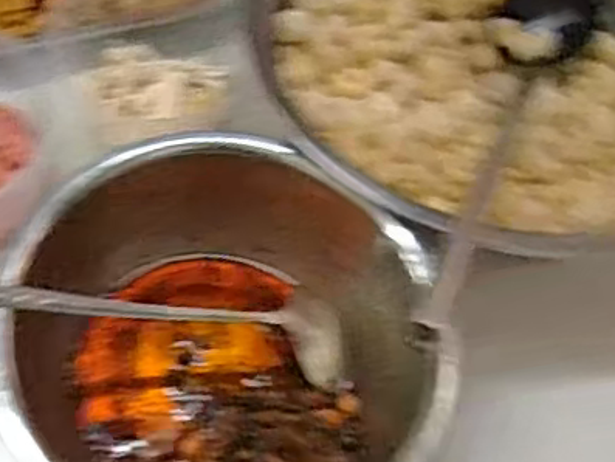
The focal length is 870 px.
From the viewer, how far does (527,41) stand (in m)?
0.77

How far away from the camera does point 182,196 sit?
25.93 inches

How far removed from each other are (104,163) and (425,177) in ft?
0.73

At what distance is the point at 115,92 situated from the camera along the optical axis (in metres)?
0.68

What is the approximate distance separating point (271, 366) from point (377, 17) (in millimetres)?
285

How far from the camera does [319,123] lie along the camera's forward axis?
62.7 cm

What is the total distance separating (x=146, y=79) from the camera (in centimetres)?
69.0

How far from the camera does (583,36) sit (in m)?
0.78

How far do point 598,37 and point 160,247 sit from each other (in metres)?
0.41

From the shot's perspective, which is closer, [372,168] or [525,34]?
[372,168]

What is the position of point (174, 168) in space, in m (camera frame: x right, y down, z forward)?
(-0.101, -0.047, 0.656)

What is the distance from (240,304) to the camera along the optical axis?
647mm

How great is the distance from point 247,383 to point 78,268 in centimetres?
14.6

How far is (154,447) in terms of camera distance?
23.07 inches

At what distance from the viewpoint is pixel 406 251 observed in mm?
564

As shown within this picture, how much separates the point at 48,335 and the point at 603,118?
1.479ft

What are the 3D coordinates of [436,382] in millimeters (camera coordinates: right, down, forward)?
(72, 89, 555)

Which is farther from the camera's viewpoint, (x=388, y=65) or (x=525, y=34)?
(x=525, y=34)

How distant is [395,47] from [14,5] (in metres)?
0.32

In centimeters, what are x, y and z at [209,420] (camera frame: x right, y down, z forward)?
(-6.7, 12.6, 59.2)
